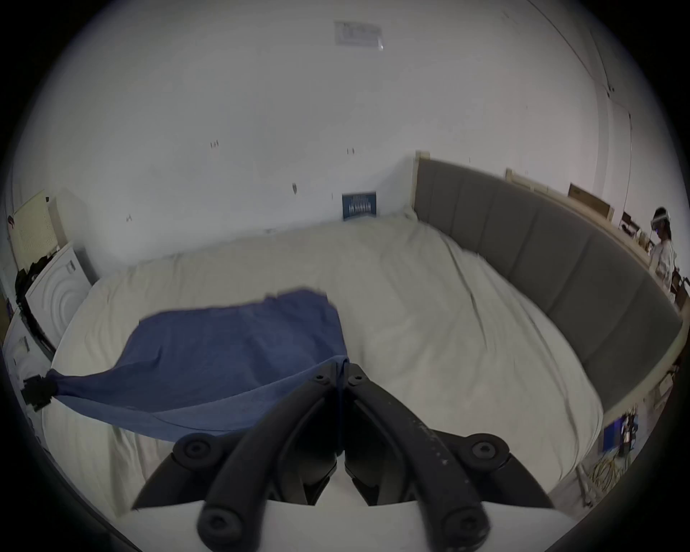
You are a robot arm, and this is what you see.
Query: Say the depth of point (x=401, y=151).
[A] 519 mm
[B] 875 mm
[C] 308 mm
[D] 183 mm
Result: B
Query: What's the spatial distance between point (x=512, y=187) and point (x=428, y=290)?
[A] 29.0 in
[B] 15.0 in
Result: B
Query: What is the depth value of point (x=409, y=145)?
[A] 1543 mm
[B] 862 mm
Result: B
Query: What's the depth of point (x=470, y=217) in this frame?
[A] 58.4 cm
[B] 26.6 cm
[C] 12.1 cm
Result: A
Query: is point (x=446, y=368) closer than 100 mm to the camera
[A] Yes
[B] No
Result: B
